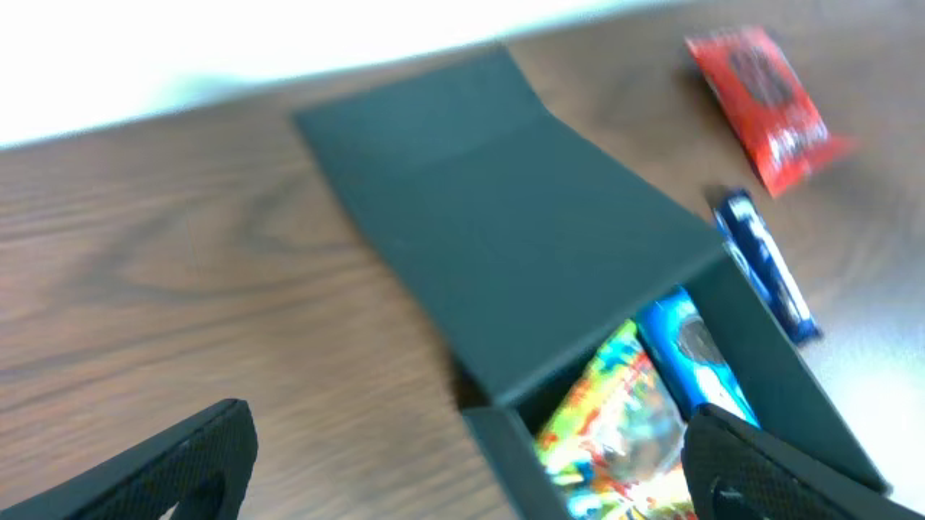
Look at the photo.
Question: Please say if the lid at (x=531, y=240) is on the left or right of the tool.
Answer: right

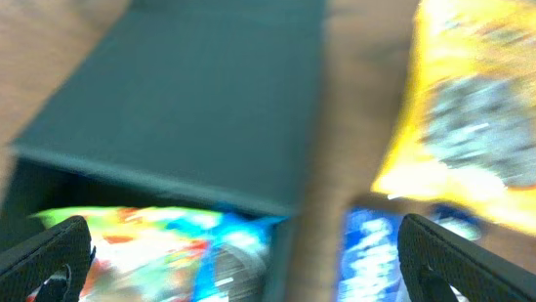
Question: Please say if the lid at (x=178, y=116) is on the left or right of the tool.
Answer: left

